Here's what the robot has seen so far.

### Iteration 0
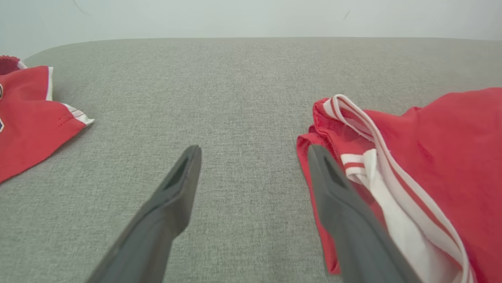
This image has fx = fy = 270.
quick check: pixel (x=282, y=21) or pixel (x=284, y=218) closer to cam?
pixel (x=284, y=218)

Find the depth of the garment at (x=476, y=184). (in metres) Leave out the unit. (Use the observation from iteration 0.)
0.157


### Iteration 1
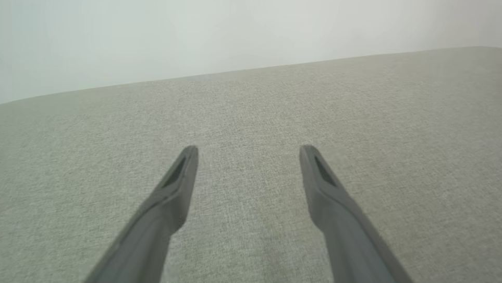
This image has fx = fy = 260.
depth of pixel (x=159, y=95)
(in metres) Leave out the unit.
0.325

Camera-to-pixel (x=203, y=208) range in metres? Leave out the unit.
0.182

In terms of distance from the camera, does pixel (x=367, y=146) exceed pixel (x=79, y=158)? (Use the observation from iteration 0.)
no


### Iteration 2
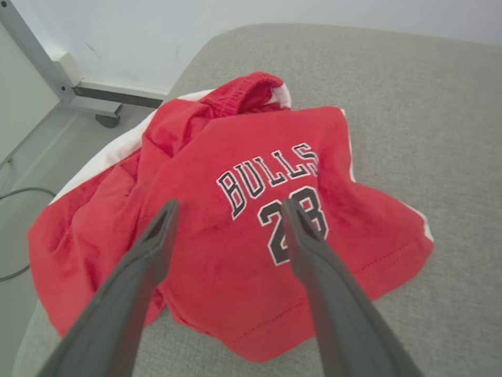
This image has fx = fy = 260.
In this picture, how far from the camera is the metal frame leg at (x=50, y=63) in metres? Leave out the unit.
0.568

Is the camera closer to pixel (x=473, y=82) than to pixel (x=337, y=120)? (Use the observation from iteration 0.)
no

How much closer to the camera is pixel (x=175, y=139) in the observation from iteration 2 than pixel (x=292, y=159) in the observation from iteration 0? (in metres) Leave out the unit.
0.037


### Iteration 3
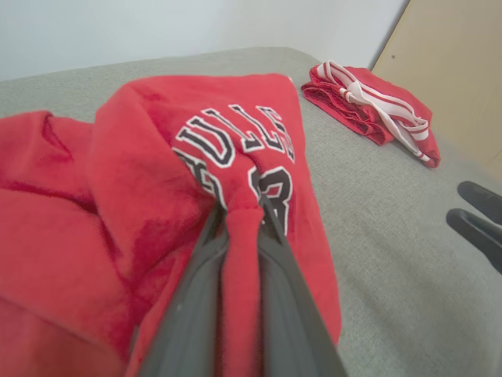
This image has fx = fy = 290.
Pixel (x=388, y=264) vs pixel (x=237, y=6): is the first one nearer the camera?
yes

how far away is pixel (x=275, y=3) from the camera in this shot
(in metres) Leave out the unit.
0.629

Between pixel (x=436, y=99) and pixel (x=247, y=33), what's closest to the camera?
pixel (x=247, y=33)

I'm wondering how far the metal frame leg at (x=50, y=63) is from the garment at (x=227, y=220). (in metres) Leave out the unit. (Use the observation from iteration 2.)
0.723

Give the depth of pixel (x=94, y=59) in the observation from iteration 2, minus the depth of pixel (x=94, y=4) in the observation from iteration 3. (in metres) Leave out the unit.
0.204

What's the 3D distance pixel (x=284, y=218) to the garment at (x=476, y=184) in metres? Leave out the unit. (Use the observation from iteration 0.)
0.120

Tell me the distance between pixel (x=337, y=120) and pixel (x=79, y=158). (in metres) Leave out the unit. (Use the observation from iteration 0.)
0.200

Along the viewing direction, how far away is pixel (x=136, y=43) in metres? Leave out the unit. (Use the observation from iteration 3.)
0.476

